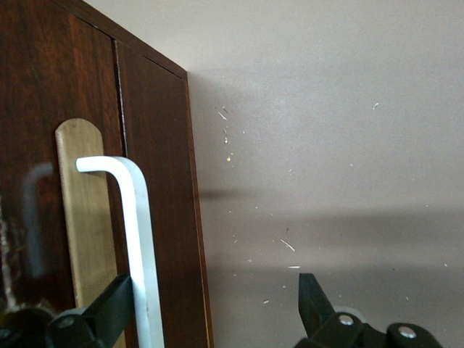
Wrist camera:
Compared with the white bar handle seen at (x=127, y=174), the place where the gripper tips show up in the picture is lower.
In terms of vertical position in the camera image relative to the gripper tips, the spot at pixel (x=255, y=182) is further up.
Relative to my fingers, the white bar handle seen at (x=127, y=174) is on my left.
